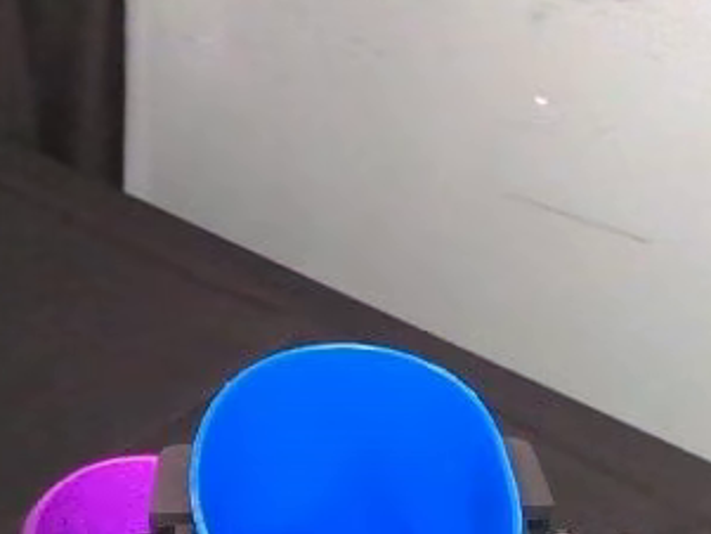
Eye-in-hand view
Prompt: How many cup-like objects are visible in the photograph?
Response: There are two cup-like objects visible.

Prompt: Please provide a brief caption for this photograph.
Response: Brightly coloured cups on a dark surface beside a pale panel

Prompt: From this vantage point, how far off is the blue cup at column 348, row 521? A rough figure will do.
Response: 196 millimetres

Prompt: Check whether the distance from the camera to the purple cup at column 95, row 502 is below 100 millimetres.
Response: no

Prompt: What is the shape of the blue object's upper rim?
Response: The upper rim of the blue object is rounded.

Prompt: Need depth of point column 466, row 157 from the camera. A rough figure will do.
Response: 808 millimetres

